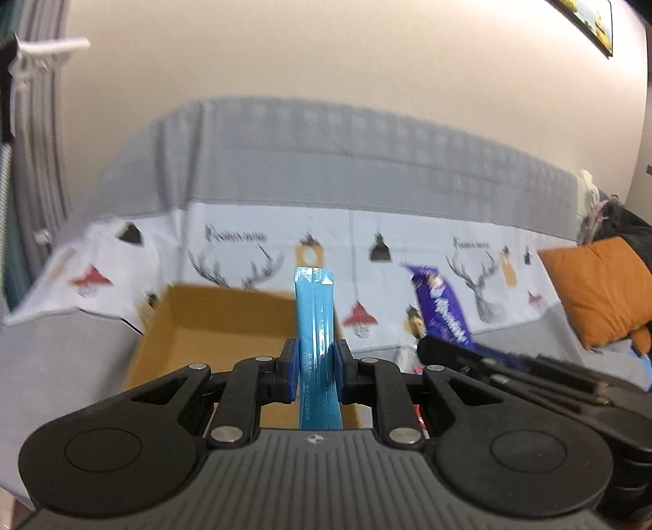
The surface at (238, 226) has a depth from the camera of 23.5 in.
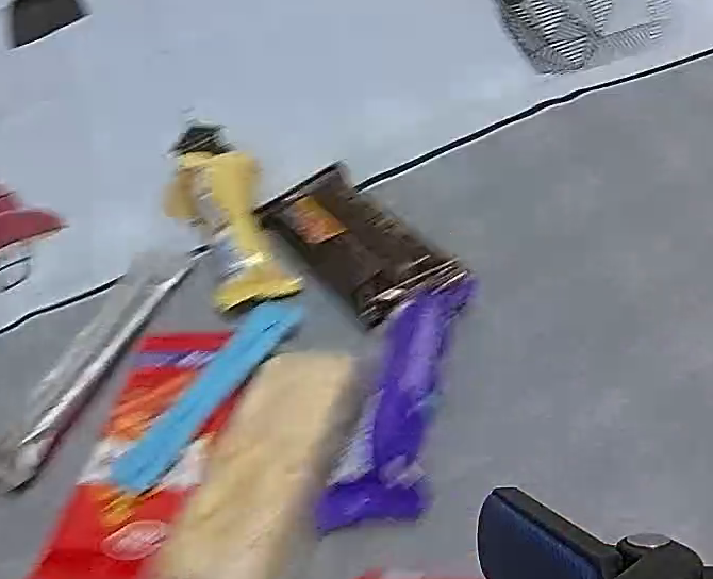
The surface at (536, 327) has a depth from the camera of 12.4 in.
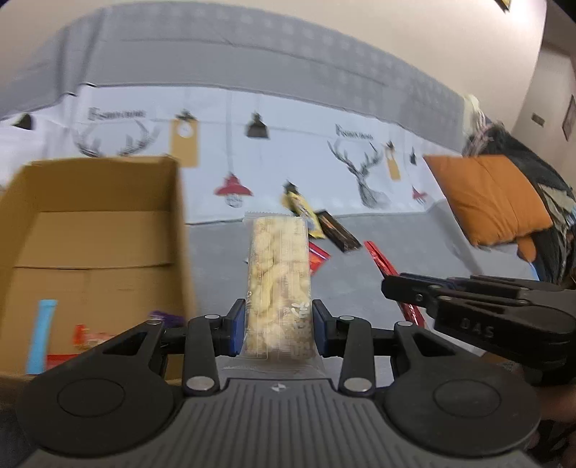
The surface at (268, 240) has a depth from the camera of 6.7 in.
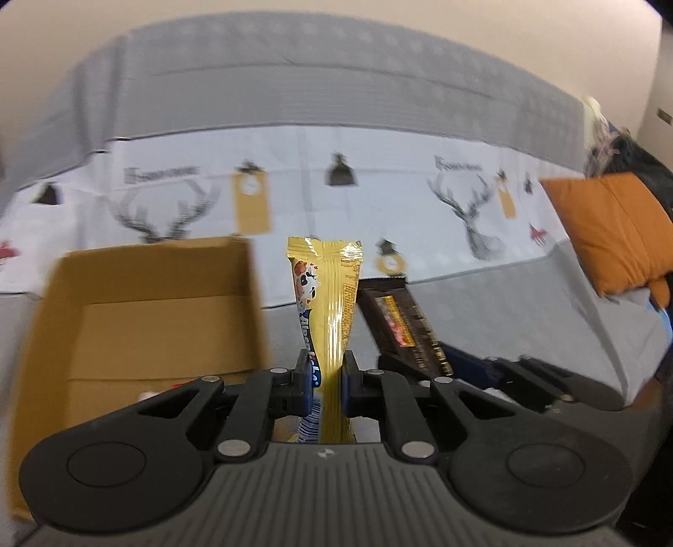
The surface at (394, 388) has a depth from the camera of 3.6 in.
